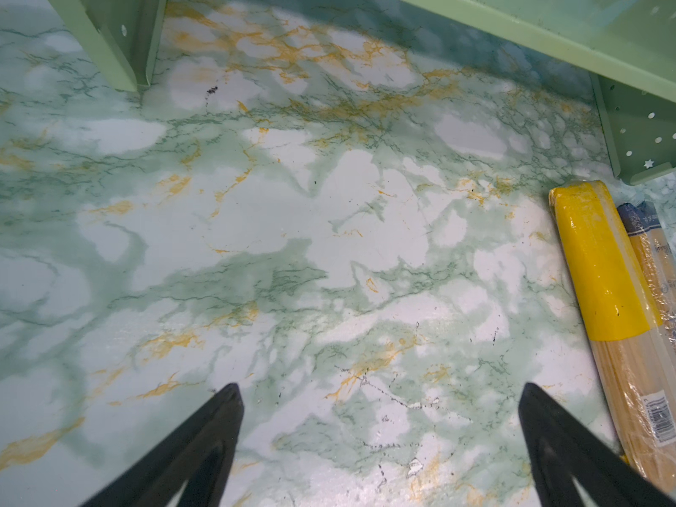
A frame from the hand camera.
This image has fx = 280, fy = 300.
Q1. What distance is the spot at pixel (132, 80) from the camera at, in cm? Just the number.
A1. 18.5

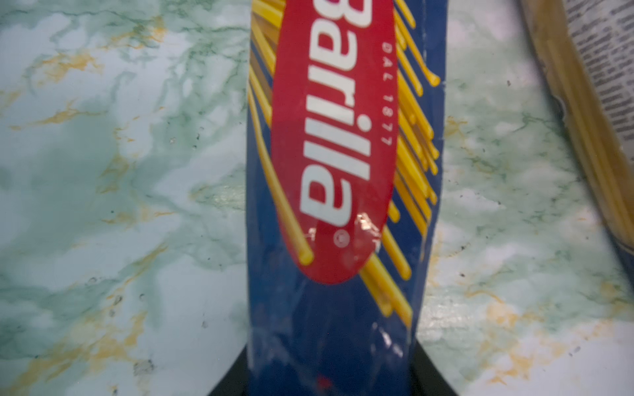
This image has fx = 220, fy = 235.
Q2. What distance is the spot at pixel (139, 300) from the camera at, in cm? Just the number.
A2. 9.9

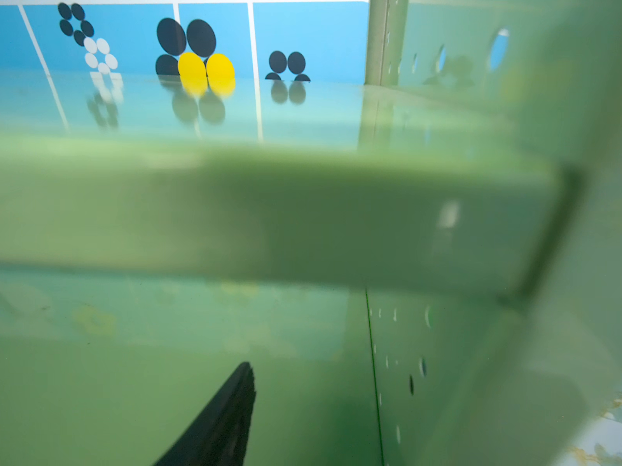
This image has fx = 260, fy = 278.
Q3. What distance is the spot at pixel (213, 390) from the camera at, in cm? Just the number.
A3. 18.1

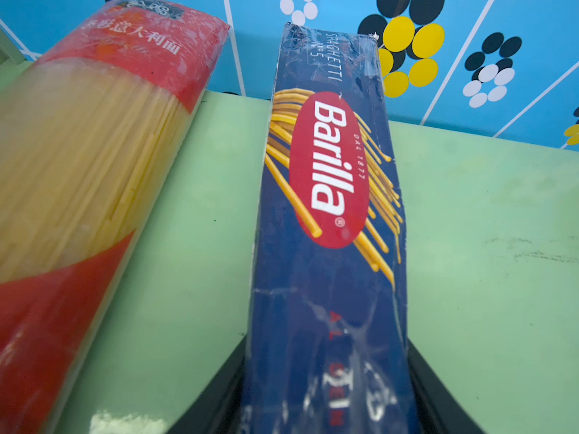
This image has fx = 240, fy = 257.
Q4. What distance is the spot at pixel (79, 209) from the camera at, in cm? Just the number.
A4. 10.6

